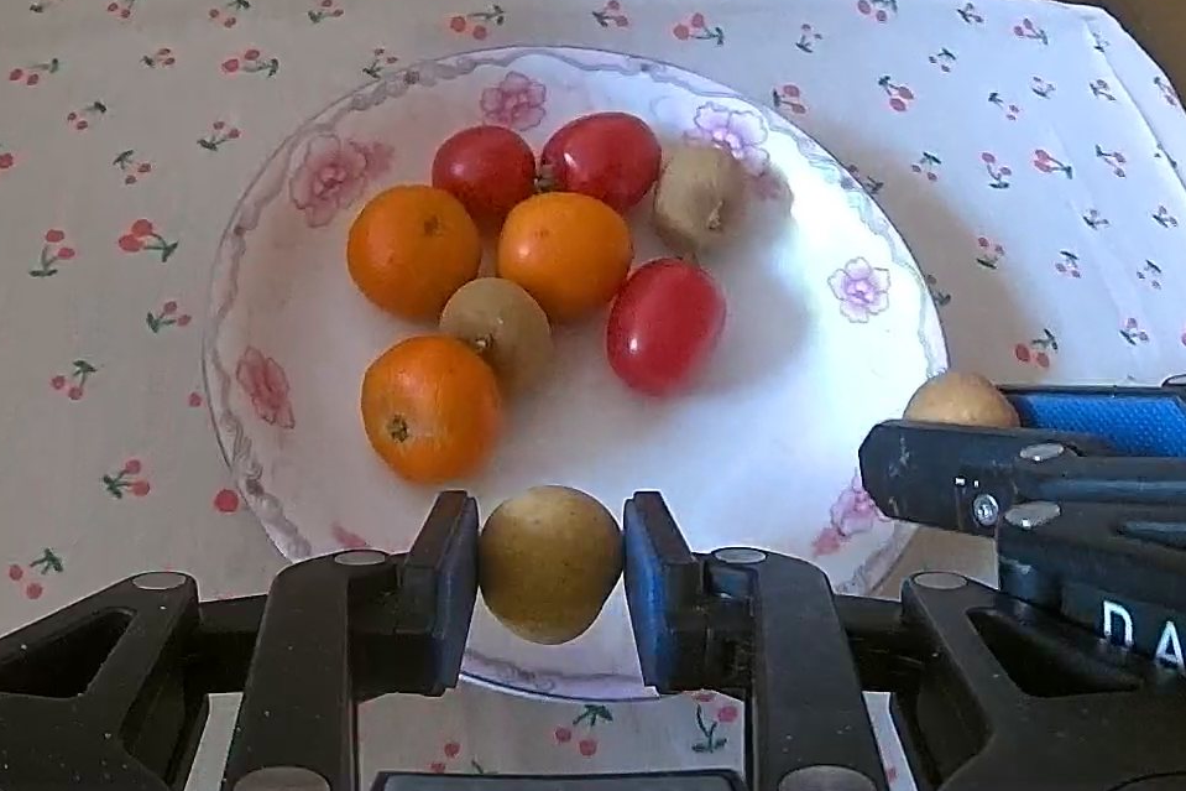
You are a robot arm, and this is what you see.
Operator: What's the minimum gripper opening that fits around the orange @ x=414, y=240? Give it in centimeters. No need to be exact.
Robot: Approx. 3 centimeters
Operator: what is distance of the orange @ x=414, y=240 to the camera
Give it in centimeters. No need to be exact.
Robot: Approx. 22 centimeters
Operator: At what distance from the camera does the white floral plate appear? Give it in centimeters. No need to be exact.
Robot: Approx. 25 centimeters
